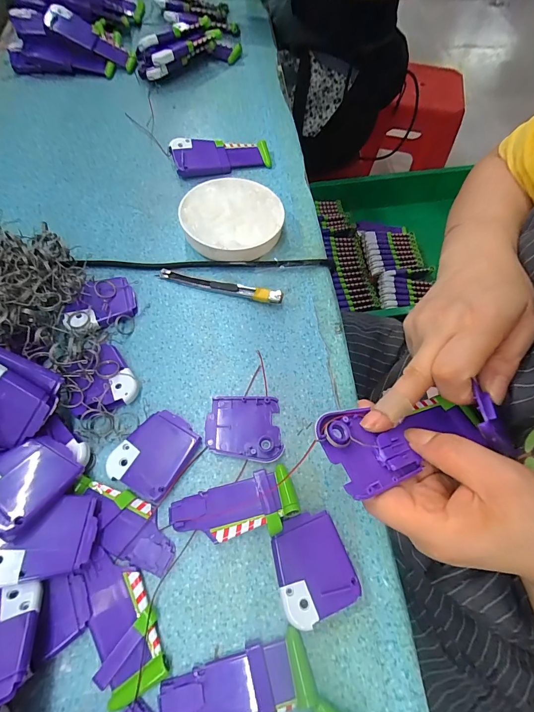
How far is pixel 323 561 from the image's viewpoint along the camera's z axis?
0.775 feet

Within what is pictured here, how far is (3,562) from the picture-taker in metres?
0.205

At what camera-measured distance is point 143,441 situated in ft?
0.868

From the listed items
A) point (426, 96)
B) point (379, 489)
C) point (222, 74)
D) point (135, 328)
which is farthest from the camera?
point (426, 96)

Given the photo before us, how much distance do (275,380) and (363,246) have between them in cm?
52.5

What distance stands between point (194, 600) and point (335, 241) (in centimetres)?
67.4

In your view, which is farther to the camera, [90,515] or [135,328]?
[135,328]

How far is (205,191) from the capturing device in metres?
0.369

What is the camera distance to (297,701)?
8.05 inches

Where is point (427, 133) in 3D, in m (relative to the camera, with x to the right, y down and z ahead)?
(0.551, -0.763, 1.173)

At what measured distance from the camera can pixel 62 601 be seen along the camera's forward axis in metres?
0.219

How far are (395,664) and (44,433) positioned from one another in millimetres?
284

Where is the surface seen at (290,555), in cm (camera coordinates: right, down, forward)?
(1.6, 13.8, 23.7)

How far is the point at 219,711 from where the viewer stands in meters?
0.202

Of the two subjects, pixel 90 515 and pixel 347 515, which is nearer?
pixel 90 515

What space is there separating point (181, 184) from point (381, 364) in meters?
0.327

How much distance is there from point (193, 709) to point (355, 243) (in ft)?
2.397

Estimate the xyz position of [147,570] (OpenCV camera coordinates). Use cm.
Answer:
(-8.2, 14.6, 23.4)

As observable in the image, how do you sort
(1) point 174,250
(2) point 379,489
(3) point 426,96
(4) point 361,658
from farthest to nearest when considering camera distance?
1. (3) point 426,96
2. (1) point 174,250
3. (4) point 361,658
4. (2) point 379,489

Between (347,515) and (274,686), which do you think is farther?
(347,515)

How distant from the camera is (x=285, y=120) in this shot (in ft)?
1.603

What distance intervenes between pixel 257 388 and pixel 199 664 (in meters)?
0.190

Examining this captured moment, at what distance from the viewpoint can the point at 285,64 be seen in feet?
2.097
